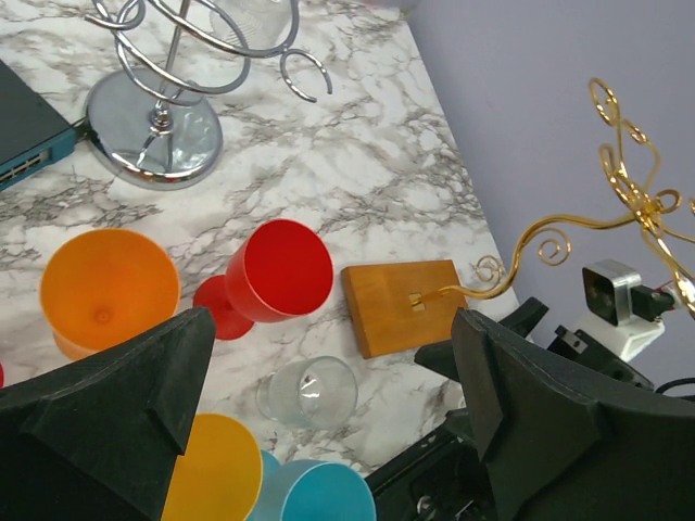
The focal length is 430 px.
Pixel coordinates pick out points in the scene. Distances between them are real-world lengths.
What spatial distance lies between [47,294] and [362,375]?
0.383 metres

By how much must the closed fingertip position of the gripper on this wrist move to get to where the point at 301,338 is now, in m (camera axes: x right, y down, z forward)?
(-0.055, 0.071, 0.378)

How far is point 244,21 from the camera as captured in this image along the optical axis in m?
0.409

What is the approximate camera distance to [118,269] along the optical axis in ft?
1.025

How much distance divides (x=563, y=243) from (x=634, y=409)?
741 mm

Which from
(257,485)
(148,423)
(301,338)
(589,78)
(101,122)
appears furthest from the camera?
(589,78)

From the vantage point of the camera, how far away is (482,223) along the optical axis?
0.788m

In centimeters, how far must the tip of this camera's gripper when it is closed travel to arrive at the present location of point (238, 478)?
22.4

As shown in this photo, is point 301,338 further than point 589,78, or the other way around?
point 589,78

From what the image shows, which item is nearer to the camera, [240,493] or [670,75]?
[240,493]

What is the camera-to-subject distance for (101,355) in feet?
0.325

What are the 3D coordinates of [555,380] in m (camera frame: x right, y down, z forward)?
(0.040, 0.023, 0.084)

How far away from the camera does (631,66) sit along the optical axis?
60.4 cm

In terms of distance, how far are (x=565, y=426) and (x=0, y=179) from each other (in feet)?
1.581

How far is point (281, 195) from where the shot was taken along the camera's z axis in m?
0.567

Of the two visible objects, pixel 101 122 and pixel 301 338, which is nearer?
pixel 101 122

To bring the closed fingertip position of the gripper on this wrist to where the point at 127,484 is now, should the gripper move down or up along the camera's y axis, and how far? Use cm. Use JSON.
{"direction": "down", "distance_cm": 3.1}

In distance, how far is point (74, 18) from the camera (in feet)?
1.573

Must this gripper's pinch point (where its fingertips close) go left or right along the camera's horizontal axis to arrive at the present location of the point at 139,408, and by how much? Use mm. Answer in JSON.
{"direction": "left", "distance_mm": 44}

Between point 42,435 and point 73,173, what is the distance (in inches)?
17.88

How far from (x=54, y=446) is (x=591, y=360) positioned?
337mm

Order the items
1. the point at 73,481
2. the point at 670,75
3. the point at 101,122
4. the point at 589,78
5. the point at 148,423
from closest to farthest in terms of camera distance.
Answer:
1. the point at 73,481
2. the point at 148,423
3. the point at 101,122
4. the point at 670,75
5. the point at 589,78

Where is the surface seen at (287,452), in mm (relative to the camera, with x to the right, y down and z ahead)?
(-73, 211, 480)

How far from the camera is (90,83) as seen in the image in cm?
46.9

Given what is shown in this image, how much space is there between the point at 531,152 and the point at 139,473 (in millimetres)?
779

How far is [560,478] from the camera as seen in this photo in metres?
0.078

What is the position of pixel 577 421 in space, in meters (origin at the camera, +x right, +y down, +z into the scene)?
(0.039, 0.027, 0.073)
